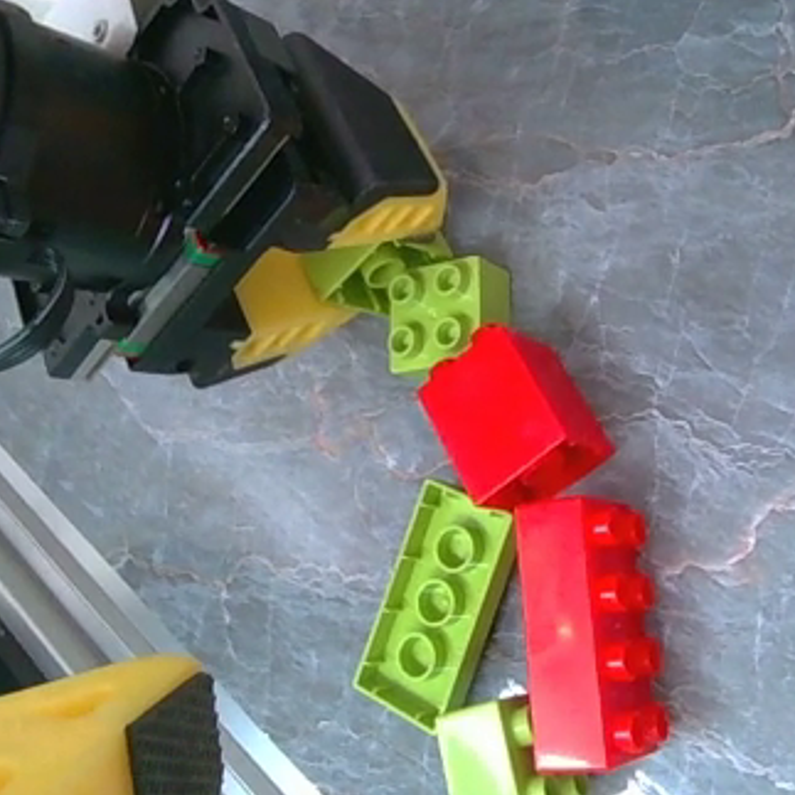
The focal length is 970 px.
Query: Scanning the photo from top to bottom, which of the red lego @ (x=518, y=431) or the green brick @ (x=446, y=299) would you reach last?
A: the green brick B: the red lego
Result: B
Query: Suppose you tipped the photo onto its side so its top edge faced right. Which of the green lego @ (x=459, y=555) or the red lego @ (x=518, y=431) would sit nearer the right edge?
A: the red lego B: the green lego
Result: A
